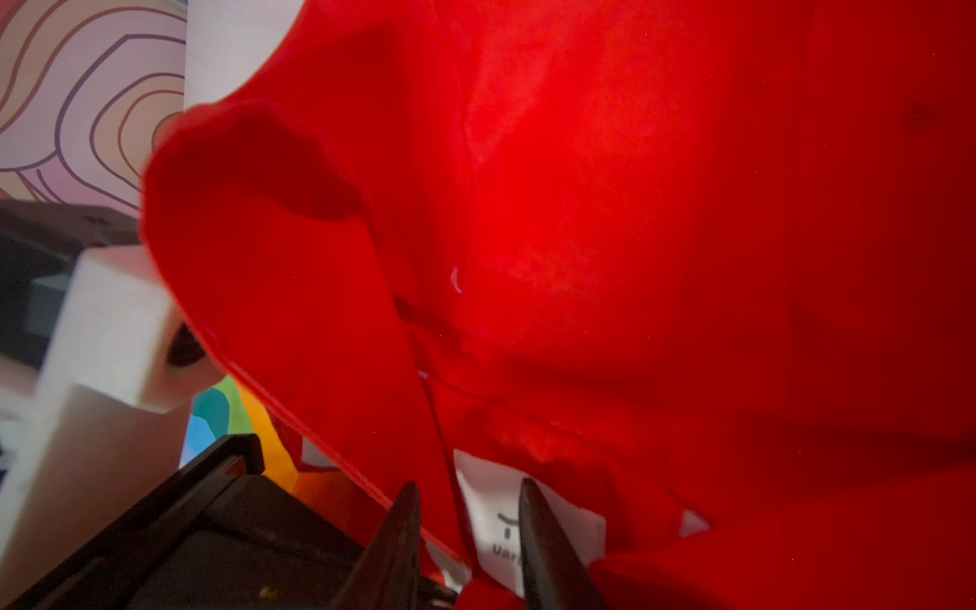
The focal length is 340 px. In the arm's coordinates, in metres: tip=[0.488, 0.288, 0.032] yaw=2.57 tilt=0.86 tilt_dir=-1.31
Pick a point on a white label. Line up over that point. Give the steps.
White label: at (489, 484)
Going straight down, the gripper lands at: (493, 490)
Gap right in the picture ≈ -0.001 m
Gap up in the picture ≈ 0.001 m
Picture right, in the arm's axes = (cos(yaw), sin(yaw)) = (cos(2.57), sin(2.57)) = (-0.841, 0.541)
Picture up, in the arm's axes = (-sin(yaw), cos(yaw)) = (-0.541, -0.841)
Move = gap right × picture right + gap up × picture up = -0.001 × (-0.841, 0.541) + 0.001 × (-0.541, -0.841) = (0.000, -0.001) m
New position = tip + move = (0.488, 0.288) + (0.000, -0.001) = (0.488, 0.287) m
Distance to move = √(0.000² + (-0.001)²) = 0.001 m
Lined up already (within 0.02 m)? 0.001 < 0.02, so yes
